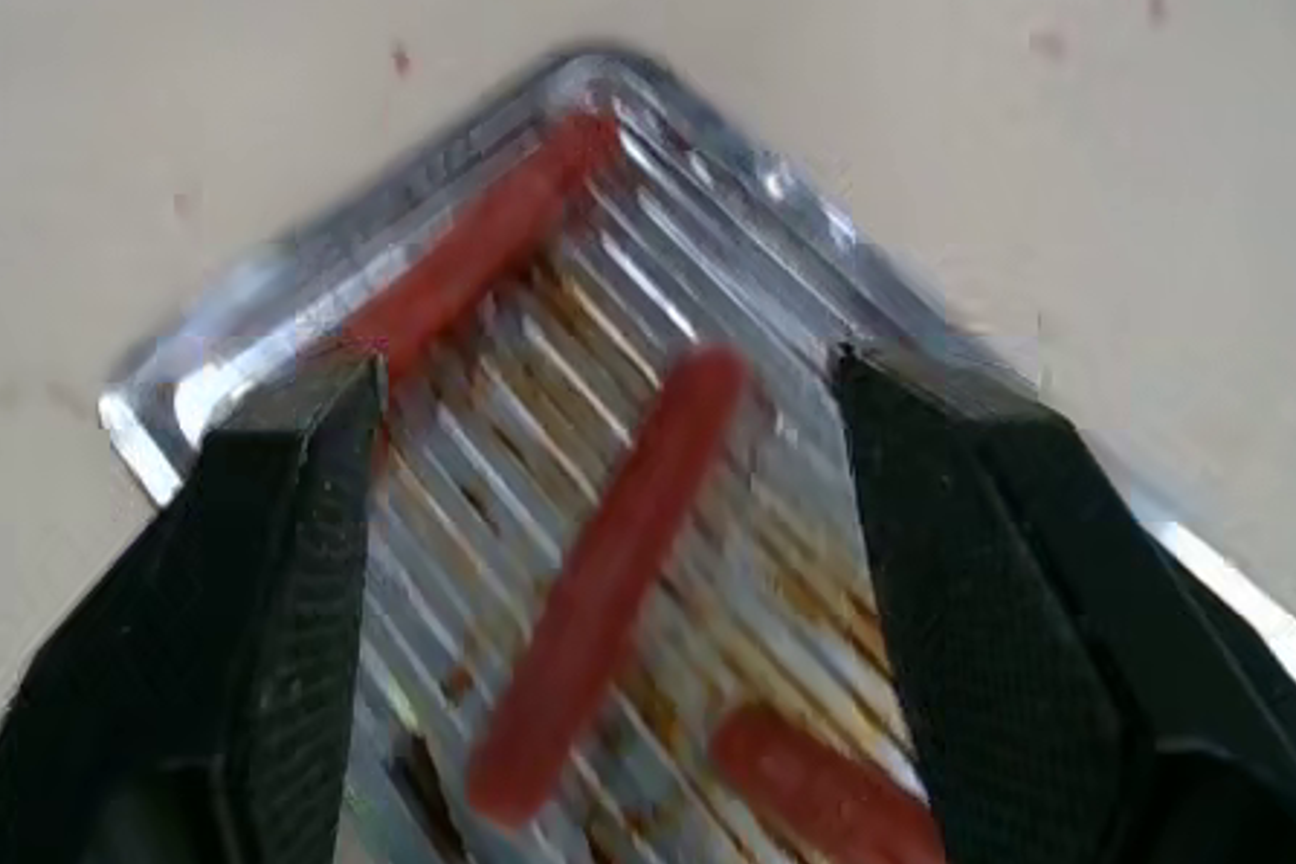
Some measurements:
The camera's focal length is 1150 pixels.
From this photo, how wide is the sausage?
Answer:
About 16 mm.
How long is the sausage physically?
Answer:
About 91 mm.
